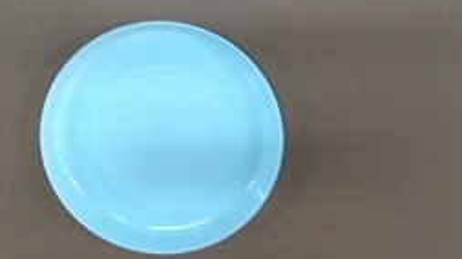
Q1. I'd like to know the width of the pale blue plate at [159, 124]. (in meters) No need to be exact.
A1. 0.19 m

